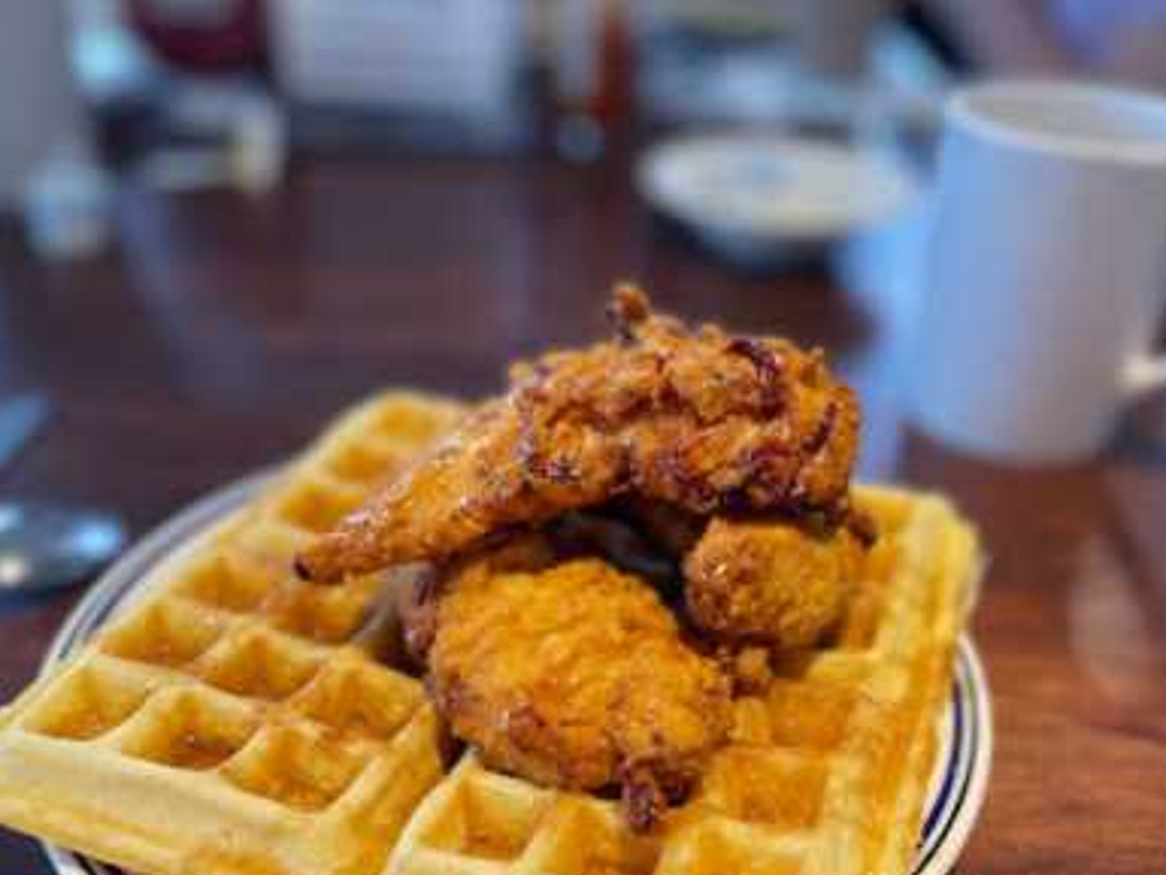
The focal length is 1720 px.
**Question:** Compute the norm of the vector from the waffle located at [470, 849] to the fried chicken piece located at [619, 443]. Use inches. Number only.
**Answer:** 3.9

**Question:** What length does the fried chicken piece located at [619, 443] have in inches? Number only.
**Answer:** 5.2

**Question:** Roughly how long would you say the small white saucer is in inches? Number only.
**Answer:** 5.0

